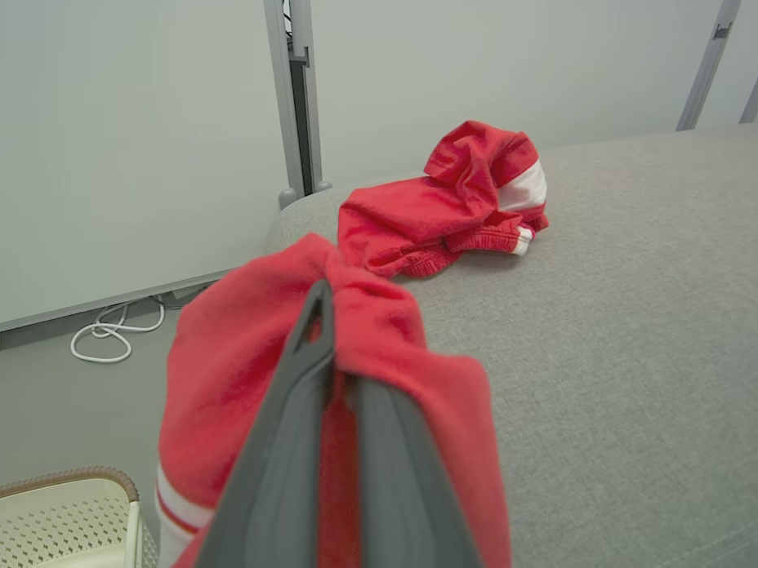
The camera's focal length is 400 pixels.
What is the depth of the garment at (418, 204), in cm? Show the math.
True size ≈ 18.7 cm
Endpoints: (338, 222), (544, 177)
Size in pixels = √((544 − 338)² + (222 − 177)²) = 211 px
Distance = focal length × true size ÷ size in pixels = 400 × 18.7 ÷ 211 = 35.5 cm
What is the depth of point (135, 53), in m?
0.621
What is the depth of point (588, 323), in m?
0.294
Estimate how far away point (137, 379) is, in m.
0.748
